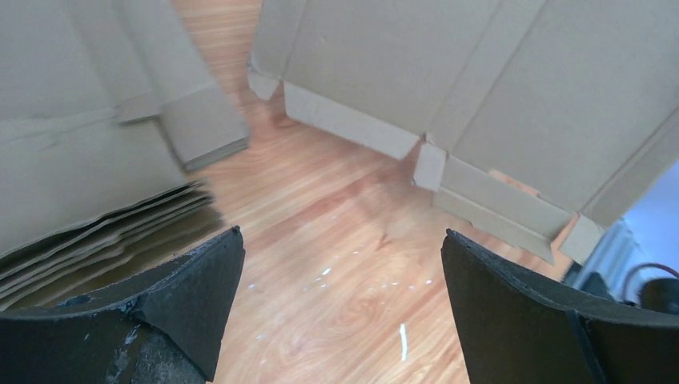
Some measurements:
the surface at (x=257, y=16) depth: 37 centimetres
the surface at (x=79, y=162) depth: 22 centimetres
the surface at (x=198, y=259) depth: 10 centimetres
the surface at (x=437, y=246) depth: 40 centimetres
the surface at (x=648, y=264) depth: 66 centimetres
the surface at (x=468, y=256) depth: 12 centimetres
